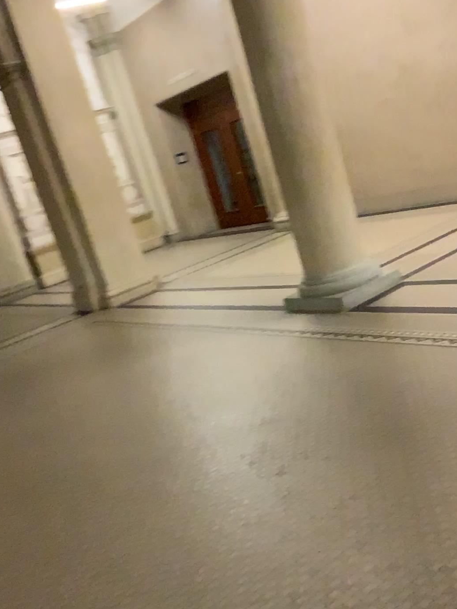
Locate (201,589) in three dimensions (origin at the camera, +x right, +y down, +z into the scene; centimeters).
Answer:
(-10, 100, 245)

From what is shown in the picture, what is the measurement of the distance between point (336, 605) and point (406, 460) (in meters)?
0.91

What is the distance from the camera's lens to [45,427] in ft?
15.7

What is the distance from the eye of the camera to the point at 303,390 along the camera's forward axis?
4074 mm

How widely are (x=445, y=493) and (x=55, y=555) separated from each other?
1644mm

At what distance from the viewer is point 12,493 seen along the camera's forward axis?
3825 mm

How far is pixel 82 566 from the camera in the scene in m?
2.85

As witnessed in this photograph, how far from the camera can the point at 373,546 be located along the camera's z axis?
94.6 inches

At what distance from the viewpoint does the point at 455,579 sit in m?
2.11

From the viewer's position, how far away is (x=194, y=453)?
365 cm

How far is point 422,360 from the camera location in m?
3.95

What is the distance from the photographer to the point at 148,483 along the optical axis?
345cm

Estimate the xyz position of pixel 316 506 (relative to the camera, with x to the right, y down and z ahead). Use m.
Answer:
(0.35, 0.81, 2.78)

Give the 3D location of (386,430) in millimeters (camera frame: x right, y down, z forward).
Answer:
(737, 588, 3255)
